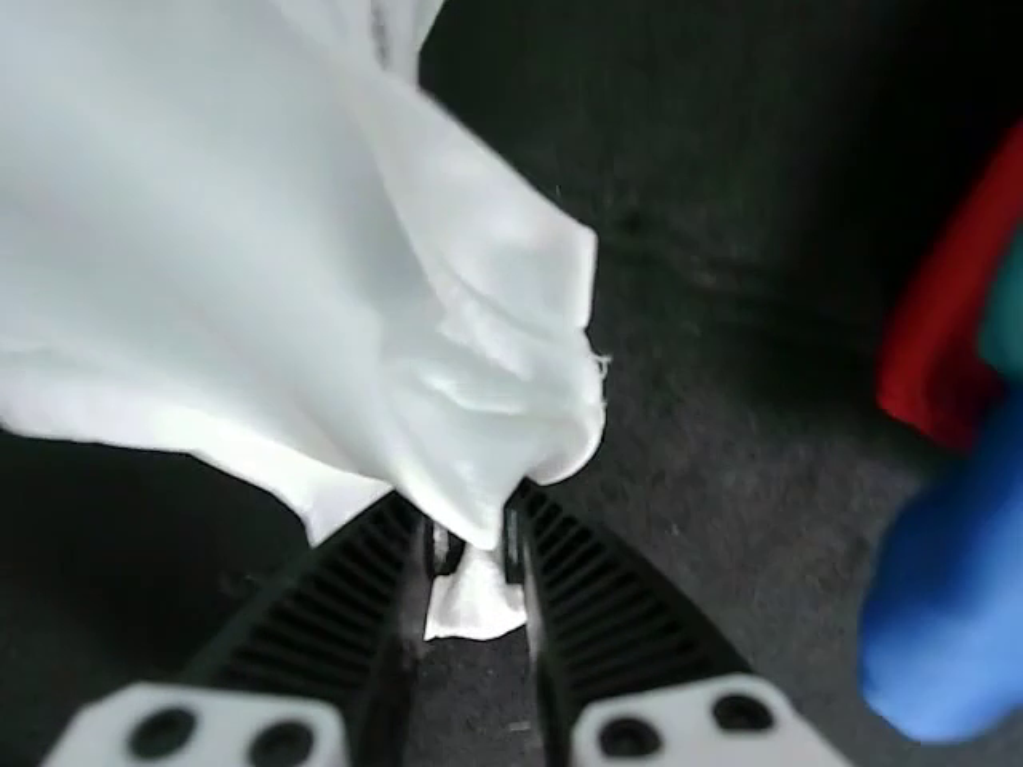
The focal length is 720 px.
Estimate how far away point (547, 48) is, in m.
0.143
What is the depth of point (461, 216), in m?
0.143
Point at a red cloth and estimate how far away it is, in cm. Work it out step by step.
Location: (943, 320)
Endpoints: (924, 433), (984, 167)
Size in pixels = sqrt((984 - 924)^2 + (433 - 167)^2) = 273 px
Actual size: about 5.4 cm
Distance from the camera = focal length * actual size / size in pixels = 720 * 5.4 / 273 = 14.2 cm
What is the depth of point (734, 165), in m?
0.151
